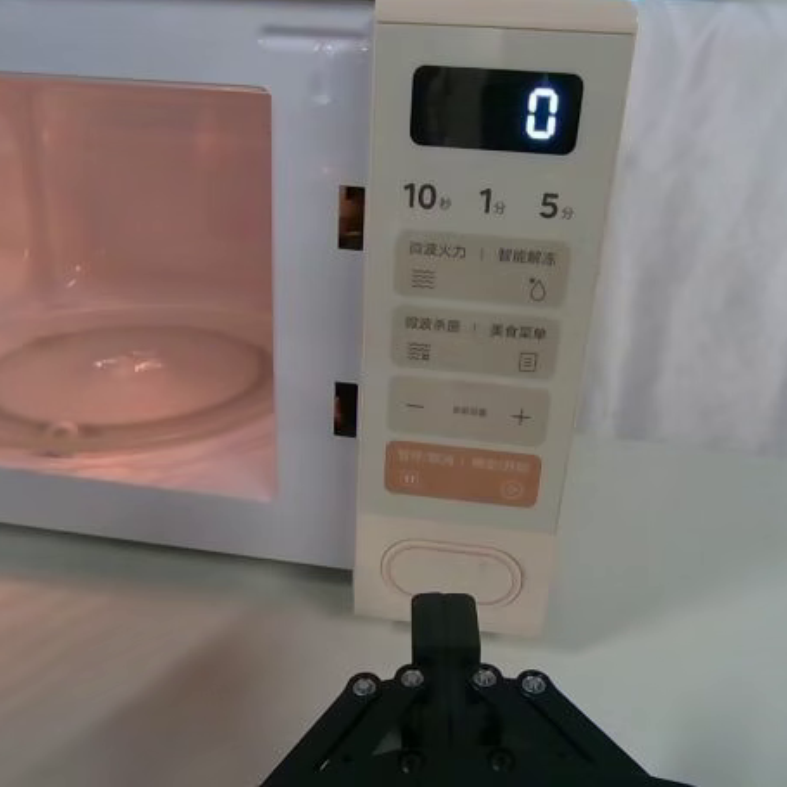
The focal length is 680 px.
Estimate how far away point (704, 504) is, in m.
0.42
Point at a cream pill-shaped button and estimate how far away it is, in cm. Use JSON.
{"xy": [419, 566], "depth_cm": 27.7}
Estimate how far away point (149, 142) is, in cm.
50.8
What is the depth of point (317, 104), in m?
0.22
